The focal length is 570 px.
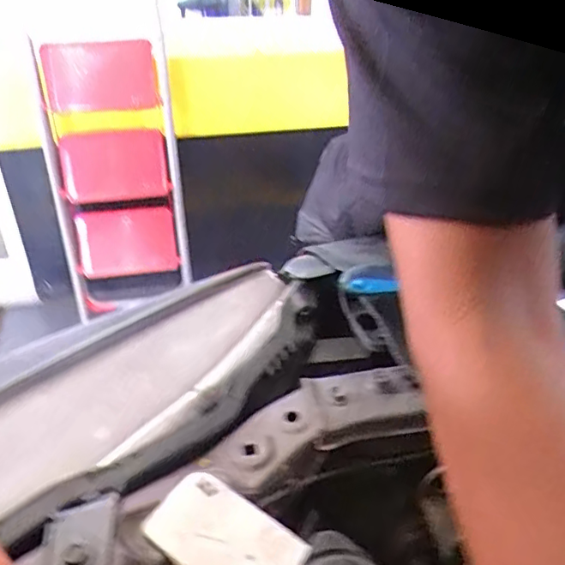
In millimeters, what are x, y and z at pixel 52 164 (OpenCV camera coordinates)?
(-707, -364, 1757)

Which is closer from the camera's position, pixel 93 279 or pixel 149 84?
pixel 149 84

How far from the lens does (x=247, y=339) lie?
0.45 meters

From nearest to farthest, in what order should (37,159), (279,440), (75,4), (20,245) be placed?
1. (279,440)
2. (75,4)
3. (37,159)
4. (20,245)

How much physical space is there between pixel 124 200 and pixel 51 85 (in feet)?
1.51

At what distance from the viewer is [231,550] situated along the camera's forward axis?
298mm

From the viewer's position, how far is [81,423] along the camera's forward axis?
36.1cm

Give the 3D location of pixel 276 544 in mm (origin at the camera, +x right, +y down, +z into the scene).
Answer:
(-3, 137, 298)

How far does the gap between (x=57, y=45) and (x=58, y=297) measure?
903 millimetres

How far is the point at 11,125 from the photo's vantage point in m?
1.75

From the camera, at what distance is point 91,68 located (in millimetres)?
1664

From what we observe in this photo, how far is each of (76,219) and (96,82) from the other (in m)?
0.43

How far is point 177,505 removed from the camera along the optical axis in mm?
315

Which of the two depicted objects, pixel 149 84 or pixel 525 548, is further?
pixel 149 84

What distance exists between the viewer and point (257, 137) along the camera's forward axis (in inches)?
92.64

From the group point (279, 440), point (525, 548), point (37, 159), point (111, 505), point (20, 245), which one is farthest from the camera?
point (20, 245)

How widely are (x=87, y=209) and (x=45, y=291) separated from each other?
1.129ft

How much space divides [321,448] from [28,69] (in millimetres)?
1625

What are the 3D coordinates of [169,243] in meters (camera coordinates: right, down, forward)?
(-0.385, -0.131, 1.942)

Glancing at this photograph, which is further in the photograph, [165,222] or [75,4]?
[165,222]

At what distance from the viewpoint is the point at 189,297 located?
19.77 inches

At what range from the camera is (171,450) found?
13.91 inches

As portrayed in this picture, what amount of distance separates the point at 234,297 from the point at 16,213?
1.68 m
